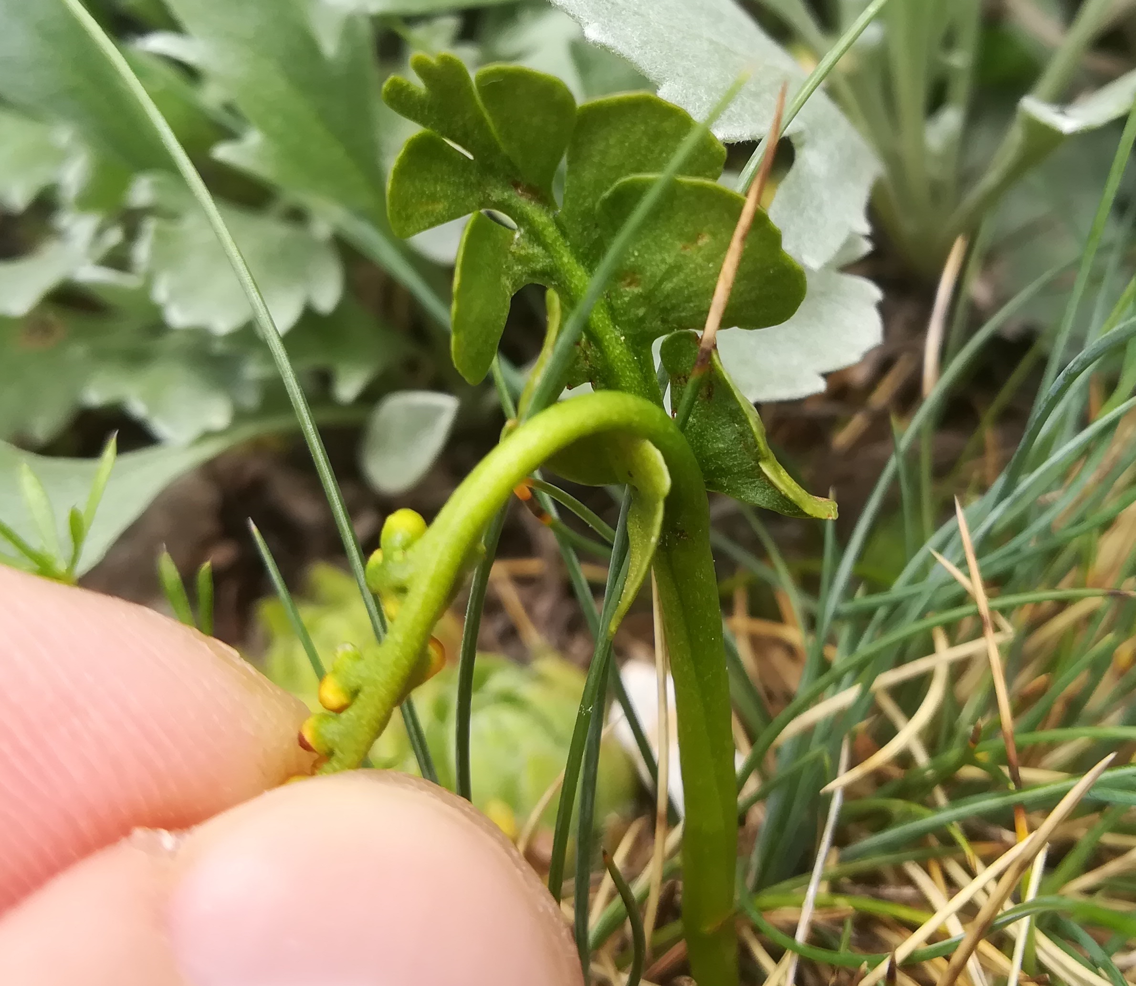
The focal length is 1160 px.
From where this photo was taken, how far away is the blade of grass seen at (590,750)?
around 6.7 cm
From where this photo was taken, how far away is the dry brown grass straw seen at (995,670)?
around 6.9 cm
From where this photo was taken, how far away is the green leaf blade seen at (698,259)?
around 5.2 cm
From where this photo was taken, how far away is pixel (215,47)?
around 9.7 cm
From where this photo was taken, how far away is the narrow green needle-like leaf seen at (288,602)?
around 7.1 cm
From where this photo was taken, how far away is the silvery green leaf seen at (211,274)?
around 10.2 cm
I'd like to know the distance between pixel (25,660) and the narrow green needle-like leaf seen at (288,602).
around 1.6 cm
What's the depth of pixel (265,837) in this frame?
around 5.2 cm
